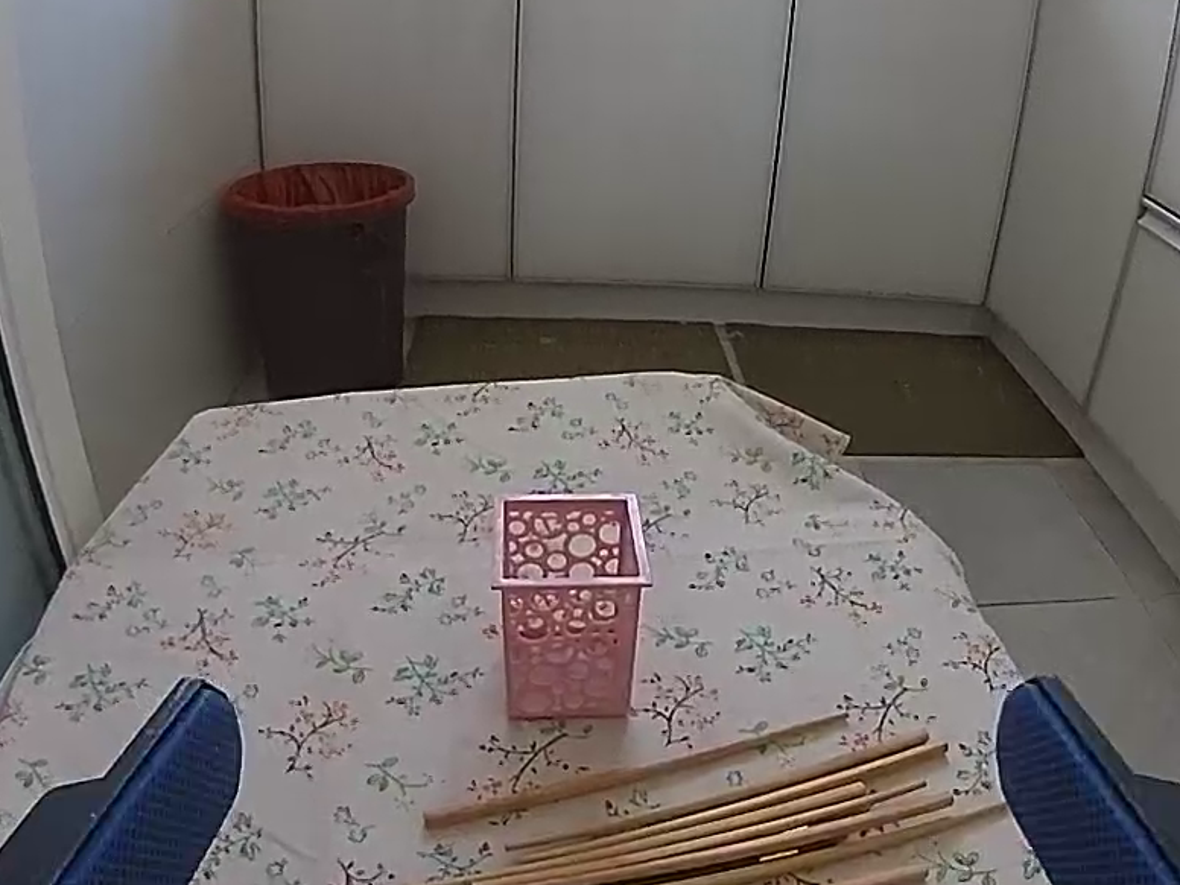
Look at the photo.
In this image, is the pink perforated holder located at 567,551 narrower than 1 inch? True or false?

False

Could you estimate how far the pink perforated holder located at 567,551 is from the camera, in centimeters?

51.2 centimeters

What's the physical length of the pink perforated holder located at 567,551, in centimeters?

12.0 centimeters

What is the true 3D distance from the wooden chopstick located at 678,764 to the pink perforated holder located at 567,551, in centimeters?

13.1 centimeters

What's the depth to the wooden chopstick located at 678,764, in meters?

0.472 meters

